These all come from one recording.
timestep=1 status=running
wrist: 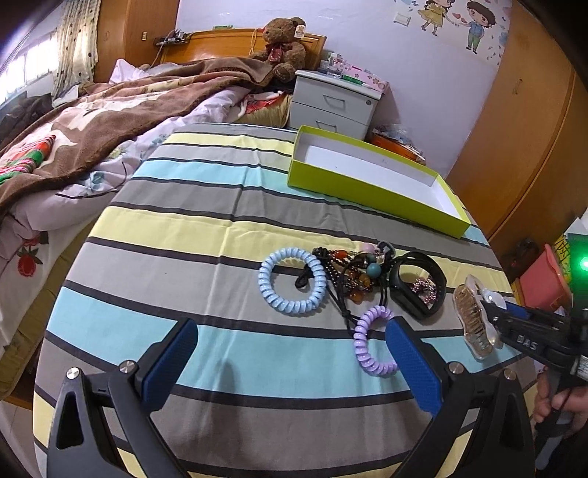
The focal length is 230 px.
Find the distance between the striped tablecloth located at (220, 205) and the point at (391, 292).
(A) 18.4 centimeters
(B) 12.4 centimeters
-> A
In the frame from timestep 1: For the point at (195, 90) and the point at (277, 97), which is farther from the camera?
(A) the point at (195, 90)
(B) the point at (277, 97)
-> B
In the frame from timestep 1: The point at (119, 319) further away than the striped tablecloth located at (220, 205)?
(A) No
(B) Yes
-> A
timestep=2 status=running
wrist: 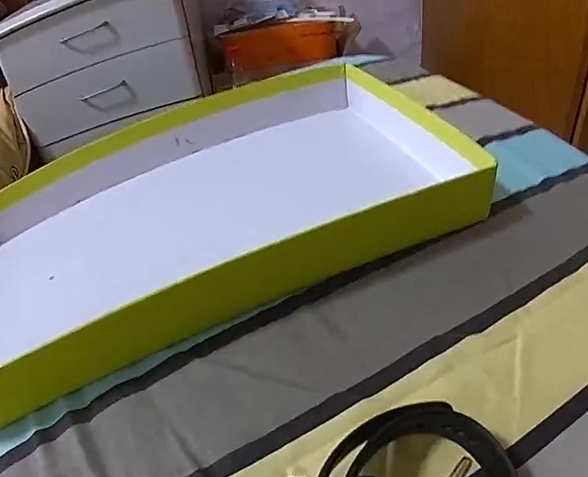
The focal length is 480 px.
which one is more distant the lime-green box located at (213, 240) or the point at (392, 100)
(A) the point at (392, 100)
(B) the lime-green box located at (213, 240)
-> A
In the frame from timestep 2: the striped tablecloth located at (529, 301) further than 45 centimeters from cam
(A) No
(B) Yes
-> A
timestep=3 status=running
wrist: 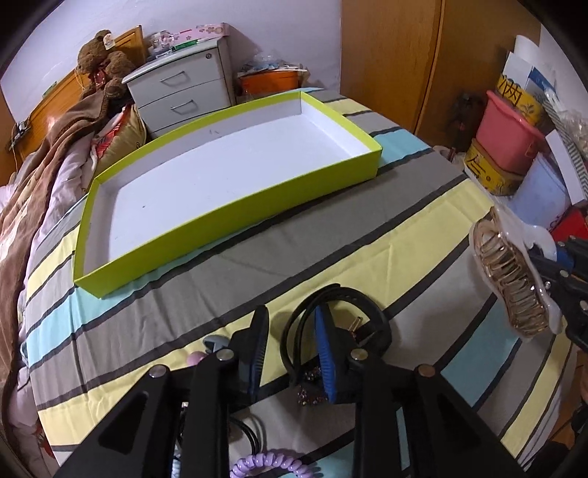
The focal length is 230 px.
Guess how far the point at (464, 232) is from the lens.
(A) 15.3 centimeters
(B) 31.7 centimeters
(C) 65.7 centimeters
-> A
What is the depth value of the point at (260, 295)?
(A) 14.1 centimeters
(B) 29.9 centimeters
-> A
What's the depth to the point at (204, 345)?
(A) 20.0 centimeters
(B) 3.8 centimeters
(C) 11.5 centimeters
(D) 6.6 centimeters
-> C
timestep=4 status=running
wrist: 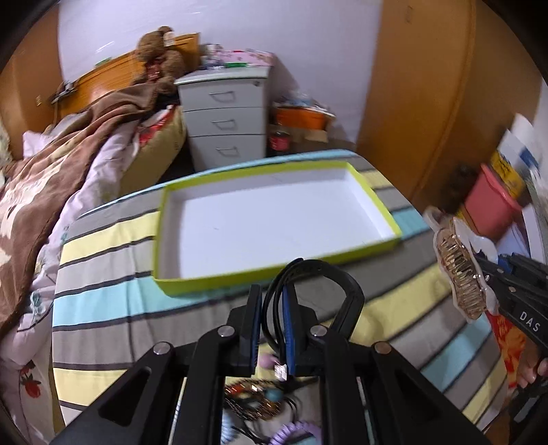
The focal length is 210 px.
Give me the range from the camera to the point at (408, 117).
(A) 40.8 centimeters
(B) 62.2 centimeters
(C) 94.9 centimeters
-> B
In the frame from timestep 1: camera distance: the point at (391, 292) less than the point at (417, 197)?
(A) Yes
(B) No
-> A
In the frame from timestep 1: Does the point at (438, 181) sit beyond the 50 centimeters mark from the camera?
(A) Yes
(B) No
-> B
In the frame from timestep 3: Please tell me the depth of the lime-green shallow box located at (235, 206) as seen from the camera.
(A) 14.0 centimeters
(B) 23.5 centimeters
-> A
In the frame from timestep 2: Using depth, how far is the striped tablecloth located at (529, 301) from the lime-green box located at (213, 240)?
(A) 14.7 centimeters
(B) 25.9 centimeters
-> A
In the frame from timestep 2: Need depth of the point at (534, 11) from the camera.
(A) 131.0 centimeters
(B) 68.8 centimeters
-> B
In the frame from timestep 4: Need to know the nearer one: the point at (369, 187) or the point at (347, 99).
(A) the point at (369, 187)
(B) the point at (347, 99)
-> A
